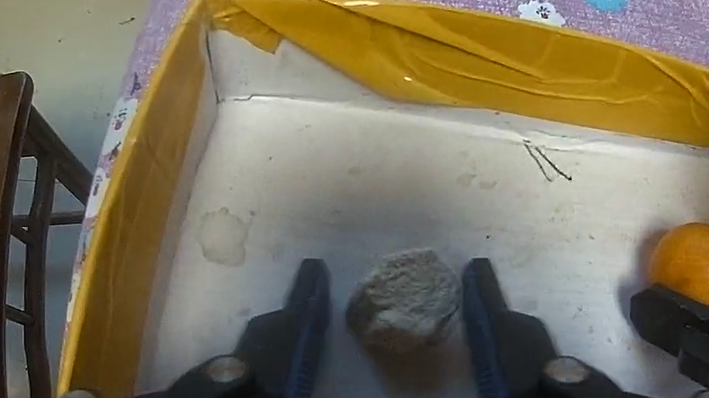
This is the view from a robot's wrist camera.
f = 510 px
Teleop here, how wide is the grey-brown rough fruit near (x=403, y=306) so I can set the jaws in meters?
0.027
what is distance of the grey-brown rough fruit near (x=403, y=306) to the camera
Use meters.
0.110
